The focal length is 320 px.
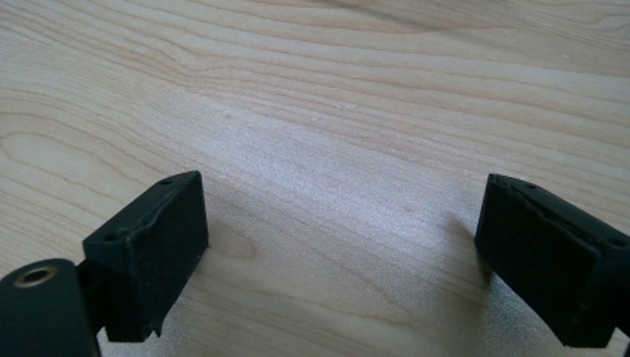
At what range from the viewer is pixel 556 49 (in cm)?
13.9

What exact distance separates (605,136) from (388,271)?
0.100 metres

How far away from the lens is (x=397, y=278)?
0.096 meters

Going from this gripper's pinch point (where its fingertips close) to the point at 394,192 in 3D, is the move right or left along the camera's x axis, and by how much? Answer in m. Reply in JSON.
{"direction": "right", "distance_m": 0.018}

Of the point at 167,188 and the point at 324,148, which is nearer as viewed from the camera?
the point at 167,188

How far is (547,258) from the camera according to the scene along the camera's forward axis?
0.215 feet

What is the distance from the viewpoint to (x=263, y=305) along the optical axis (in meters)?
0.093

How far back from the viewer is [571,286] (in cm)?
6.0

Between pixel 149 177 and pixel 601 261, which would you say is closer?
pixel 601 261

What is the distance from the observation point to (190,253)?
8.3cm

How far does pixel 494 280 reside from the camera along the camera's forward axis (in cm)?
9.6

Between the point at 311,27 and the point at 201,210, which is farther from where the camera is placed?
the point at 311,27

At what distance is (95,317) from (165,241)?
0.018m

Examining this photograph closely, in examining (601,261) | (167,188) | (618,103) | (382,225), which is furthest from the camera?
(618,103)

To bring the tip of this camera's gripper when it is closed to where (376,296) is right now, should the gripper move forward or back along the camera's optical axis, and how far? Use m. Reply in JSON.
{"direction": "back", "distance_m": 0.018}

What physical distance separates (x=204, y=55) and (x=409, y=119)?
88 mm

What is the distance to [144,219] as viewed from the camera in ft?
0.216

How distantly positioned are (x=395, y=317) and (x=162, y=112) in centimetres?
10.8

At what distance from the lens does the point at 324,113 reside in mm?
123

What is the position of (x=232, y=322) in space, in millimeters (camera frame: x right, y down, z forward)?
(-23, 40, 91)

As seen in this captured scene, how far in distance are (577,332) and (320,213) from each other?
0.222 ft

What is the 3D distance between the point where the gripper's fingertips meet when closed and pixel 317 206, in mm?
10

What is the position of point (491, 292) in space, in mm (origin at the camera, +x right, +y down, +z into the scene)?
(53, 33, 95)

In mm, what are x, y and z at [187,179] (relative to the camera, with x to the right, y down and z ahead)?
(-32, 0, 83)

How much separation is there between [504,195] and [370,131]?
53mm

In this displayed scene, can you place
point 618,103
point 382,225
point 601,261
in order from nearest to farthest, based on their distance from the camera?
1. point 601,261
2. point 382,225
3. point 618,103

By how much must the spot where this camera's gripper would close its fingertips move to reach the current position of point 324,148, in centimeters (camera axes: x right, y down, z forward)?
(-0.5, -2.0, 0.4)
